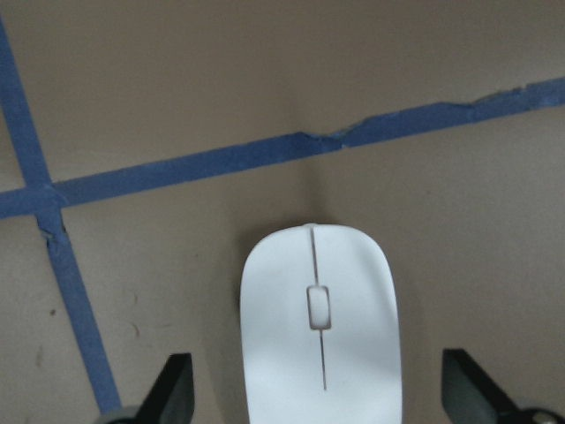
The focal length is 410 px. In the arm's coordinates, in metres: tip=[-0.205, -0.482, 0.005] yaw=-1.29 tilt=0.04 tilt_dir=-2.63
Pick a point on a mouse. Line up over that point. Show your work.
Mouse: at (320, 333)
Where the gripper would land: (315, 362)
Error right in the image: about 0.001 m
Error up in the image: about 0.017 m
Image right, in the arm's axes = (cos(yaw), sin(yaw)) = (cos(-1.29), sin(-1.29)) = (0.277, -0.961)
Image up, in the arm's axes = (-sin(yaw), cos(yaw)) = (0.961, 0.277)
Move = error right * image right + error up * image up = 0.001 * (0.277, -0.961) + 0.017 * (0.961, 0.277) = (0.017, 0.004) m
Goal = tip + move = (-0.205, -0.482) + (0.017, 0.004) = (-0.188, -0.478) m
Distance to move = sqrt(0.017^2 + 0.004^2) = 0.017 m
Lined up before moving (within 0.02 m)? 0.017 < 0.02, so yes
